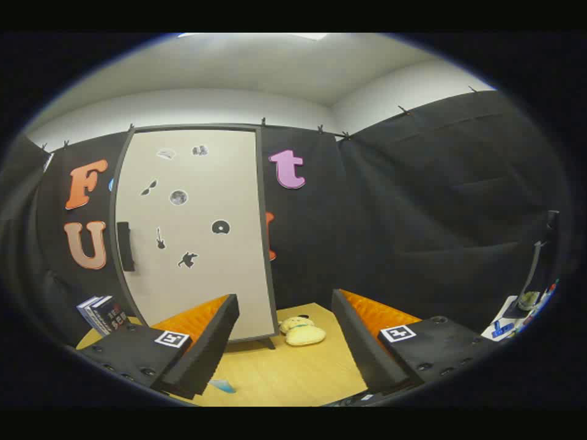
Q: What's the depth of the tall cabinet located at (195, 233) in this frame?
A: 43 cm
Q: From the camera, how far is the spot at (224, 231)?
A: 47 cm
Q: Depth of the spot at (247, 157) from the viewer?
A: 53 cm
Q: Figure out whether the spot at (253, 266) or the wooden table located at (284, 372) is nearer the camera.
A: the wooden table located at (284, 372)
Q: Is the dark handle located at (126, 246) more than 61 cm from where the picture was taken? True or false?
A: false
Q: Given 87 cm, is the spot at (147, 214) nearer the camera than that? True or false?
A: true
Q: Tell me the distance from the viewpoint to the spot at (169, 135).
A: 44 cm
